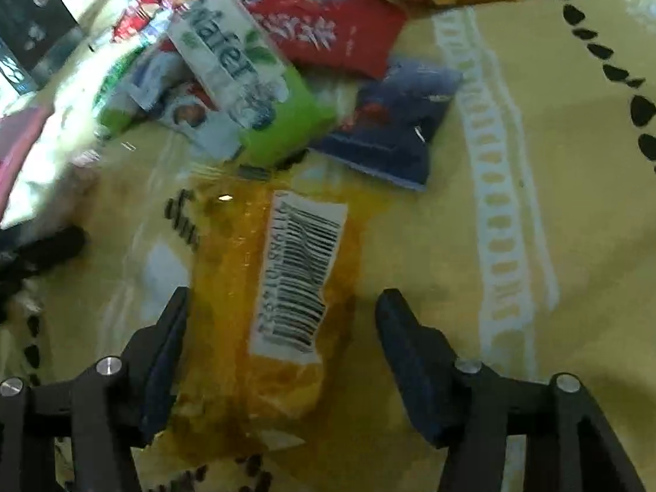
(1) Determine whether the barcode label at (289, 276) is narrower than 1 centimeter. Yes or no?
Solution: No.
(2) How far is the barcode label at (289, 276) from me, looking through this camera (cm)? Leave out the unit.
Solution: 10.8
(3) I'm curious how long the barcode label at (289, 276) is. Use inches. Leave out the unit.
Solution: 2.0
